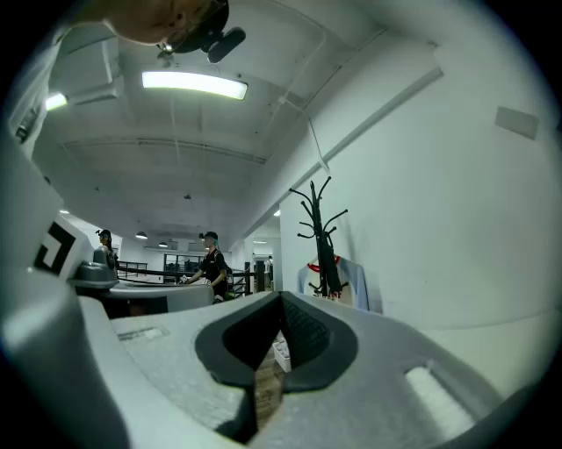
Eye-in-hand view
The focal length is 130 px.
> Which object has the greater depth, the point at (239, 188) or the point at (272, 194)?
The point at (239, 188)
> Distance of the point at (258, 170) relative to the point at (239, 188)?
About 3.4 feet
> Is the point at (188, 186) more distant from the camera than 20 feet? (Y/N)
N
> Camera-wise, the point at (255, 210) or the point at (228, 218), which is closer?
The point at (255, 210)
